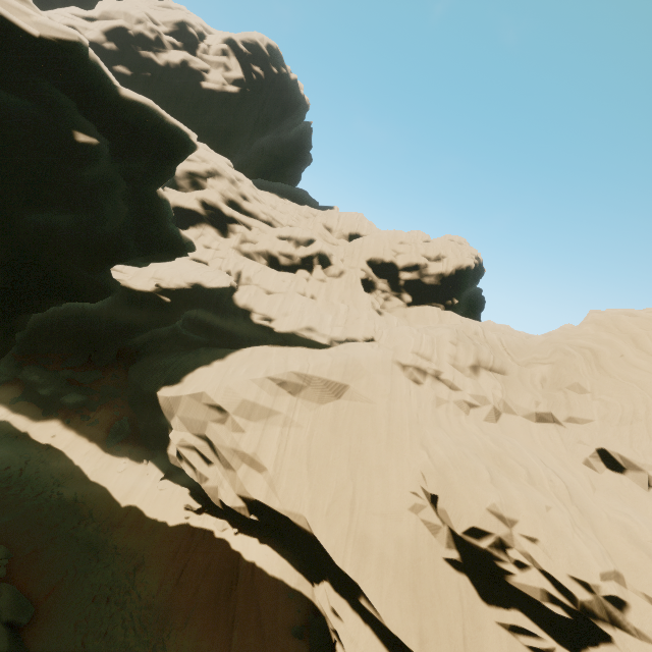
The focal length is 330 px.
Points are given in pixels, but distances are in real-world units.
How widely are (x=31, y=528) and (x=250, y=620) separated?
10.6m

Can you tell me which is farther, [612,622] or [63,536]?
[63,536]

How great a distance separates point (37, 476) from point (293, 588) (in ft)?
48.8

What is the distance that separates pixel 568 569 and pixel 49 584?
20032 mm

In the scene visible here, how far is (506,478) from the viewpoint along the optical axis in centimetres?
1498

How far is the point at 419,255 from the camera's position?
36938 mm

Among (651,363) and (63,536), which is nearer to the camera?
(63,536)

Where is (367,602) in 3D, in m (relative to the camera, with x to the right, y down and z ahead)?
(1.75, 11.71, 13.80)

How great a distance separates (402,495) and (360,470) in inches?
93.8

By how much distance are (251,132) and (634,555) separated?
65406 millimetres

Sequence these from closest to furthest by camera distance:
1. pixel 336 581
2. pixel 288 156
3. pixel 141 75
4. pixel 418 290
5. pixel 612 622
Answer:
pixel 612 622, pixel 336 581, pixel 418 290, pixel 141 75, pixel 288 156

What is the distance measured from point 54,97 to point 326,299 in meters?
23.5

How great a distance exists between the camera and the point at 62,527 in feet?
51.6

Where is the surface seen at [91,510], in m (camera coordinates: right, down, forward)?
(-12.45, 9.80, 17.28)

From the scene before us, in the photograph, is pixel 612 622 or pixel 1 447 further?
pixel 1 447

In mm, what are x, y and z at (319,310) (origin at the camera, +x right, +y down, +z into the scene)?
(-543, -1294, 26719)

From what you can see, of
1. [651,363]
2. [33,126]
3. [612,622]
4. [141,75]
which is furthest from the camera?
[141,75]

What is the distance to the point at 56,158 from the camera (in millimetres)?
8125

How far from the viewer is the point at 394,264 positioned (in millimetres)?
35844

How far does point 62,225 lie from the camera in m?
9.68

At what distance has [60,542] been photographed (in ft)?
49.0

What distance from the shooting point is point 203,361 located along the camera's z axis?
2392 cm

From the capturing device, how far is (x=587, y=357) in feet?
68.0
